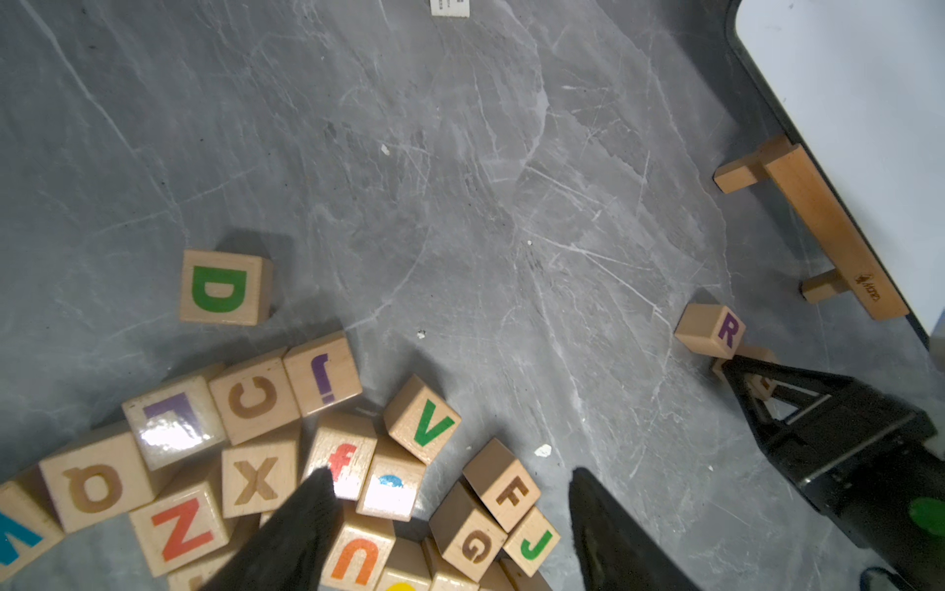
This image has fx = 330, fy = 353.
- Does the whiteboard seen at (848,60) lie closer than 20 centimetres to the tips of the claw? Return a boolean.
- False
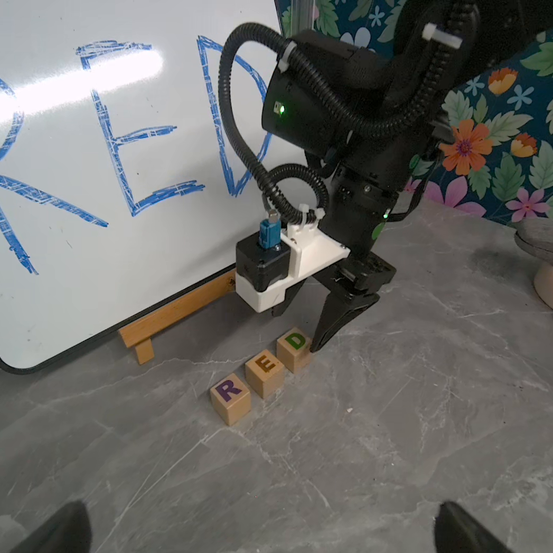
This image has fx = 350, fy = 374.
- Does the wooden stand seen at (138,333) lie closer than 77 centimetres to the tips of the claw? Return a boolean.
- True
